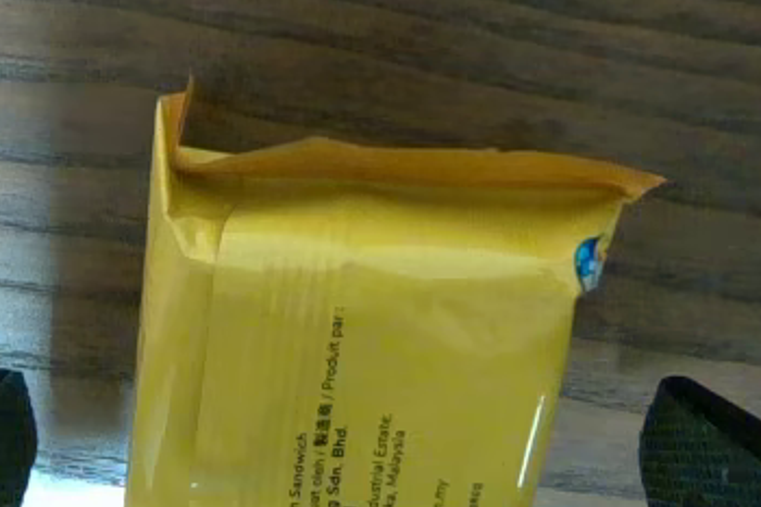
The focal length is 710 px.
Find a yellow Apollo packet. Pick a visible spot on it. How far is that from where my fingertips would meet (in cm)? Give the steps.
Where the fingertips would meet: at (326, 411), depth ~ 9.5 cm
Yellow Apollo packet: at (368, 273), depth ~ 7.9 cm
Ahead = object depth - fingertip depth = 7.9 - 9.5 = -1.6 cm
Right of the fingertips ~ 0.5 cm
Down from the fingertips ~ -2.1 cm
Straight-line distance = sqrt(ahead**2 + right**2 + down**2) = sqrt((-1.6)**2 + 0.5**2 + (-2.1)**2) = 2.7 cm
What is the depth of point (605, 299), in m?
0.105
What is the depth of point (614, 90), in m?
0.100
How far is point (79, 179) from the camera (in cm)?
10.2
